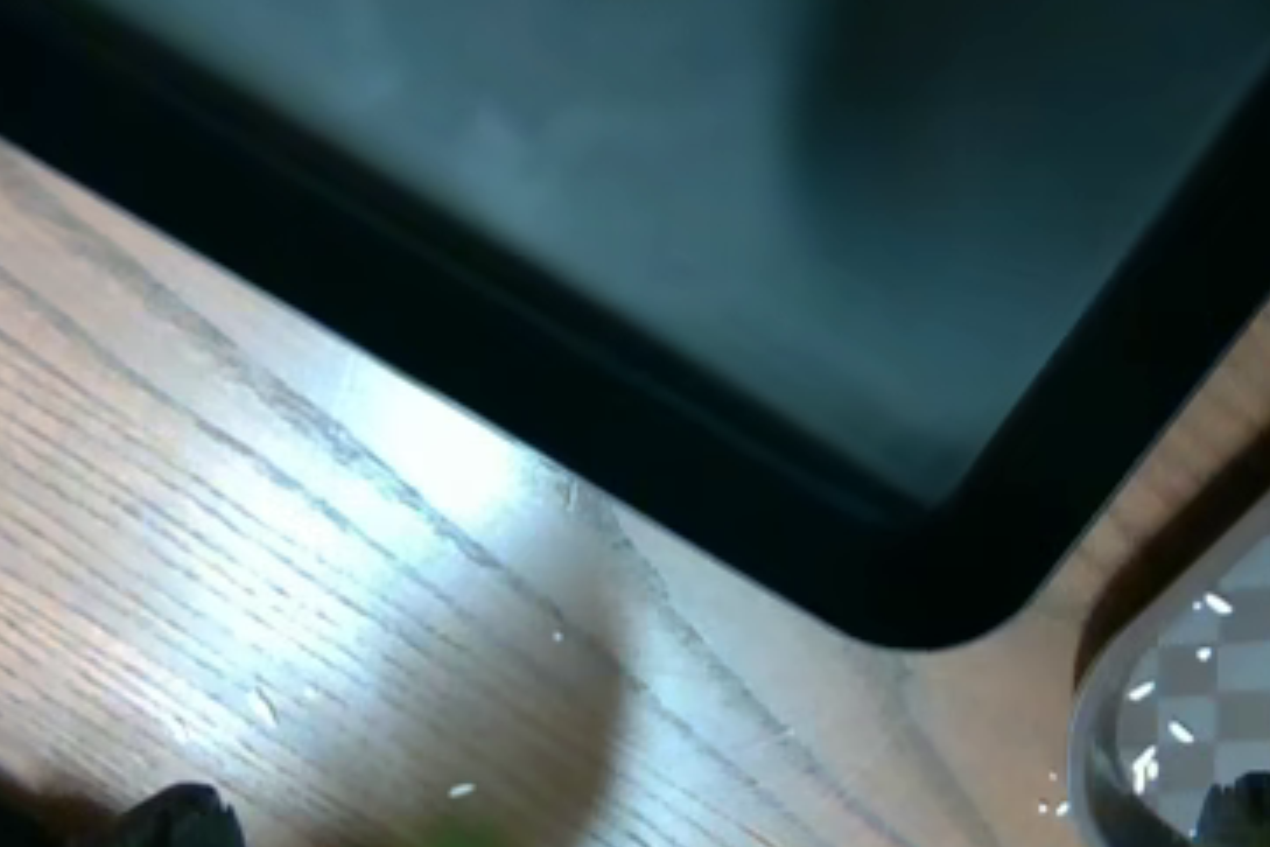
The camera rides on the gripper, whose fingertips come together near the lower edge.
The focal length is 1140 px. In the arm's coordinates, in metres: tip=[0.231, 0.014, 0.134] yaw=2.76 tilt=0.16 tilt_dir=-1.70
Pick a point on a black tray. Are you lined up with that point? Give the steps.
Black tray: at (799, 138)
Where the gripper would land: (736, 397)
Gap right in the image ~ 0.011 m
Gap up in the image ~ 0.052 m
Image right, in the arm's axes = (cos(yaw), sin(yaw)) = (cos(2.76), sin(2.76)) = (-0.928, 0.372)
Image up, in the arm's axes = (-sin(yaw), cos(yaw)) = (-0.372, -0.928)
Move = gap right * image right + gap up * image up = 0.011 * (-0.928, 0.372) + 0.052 * (-0.372, -0.928) = (-0.030, -0.044) m
New position = tip + move = (0.231, 0.014) + (-0.030, -0.044) = (0.201, -0.030) m
Distance to move = sqrt((-0.030)**2 + (-0.044)**2) = 0.053 m
Lined up (within 0.02 m)? 0.053 >= 0.02, so no
